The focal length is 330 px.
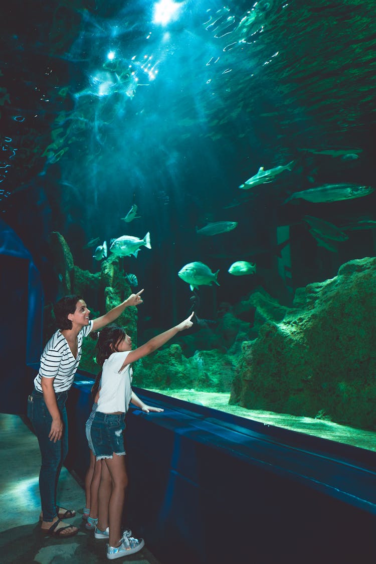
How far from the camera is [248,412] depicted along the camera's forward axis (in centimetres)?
454

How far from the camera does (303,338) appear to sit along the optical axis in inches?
183

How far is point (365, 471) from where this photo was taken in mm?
1514

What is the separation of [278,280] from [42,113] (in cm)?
988

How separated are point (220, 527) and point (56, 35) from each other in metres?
6.20

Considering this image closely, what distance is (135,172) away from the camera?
11617 mm

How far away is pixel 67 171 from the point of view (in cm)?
932

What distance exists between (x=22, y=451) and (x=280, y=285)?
10528 millimetres

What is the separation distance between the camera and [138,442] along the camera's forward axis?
245 cm

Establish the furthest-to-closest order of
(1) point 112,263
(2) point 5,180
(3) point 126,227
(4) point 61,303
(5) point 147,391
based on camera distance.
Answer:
(3) point 126,227
(1) point 112,263
(2) point 5,180
(5) point 147,391
(4) point 61,303

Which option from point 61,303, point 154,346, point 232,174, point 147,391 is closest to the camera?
point 154,346

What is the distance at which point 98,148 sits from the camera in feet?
30.1

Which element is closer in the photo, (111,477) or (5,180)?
(111,477)

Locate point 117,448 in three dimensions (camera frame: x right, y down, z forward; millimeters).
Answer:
(-489, 1150, 2244)

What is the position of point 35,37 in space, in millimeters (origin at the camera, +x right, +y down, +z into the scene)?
(-2183, -3495, 4652)

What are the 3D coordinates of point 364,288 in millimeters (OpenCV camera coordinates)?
(2321, 83, 4285)

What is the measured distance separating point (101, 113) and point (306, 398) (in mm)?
7298

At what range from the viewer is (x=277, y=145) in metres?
10.5

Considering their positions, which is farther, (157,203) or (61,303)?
(157,203)

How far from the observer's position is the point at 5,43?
4602mm

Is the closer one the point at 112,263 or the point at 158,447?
the point at 158,447

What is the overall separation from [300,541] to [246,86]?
8.58 metres

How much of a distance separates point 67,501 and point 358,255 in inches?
490
